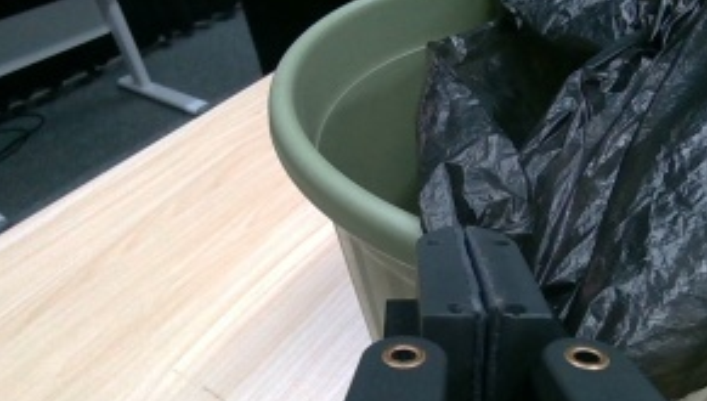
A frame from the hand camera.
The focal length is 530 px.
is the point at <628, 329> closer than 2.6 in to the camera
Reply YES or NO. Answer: NO
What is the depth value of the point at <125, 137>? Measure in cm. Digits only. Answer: 194.1
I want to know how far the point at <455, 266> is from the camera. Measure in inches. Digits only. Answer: 3.5
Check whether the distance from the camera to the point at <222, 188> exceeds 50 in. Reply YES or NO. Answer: NO
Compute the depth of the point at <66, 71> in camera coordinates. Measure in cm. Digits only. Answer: 232.3
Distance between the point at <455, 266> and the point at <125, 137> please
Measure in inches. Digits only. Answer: 79.9
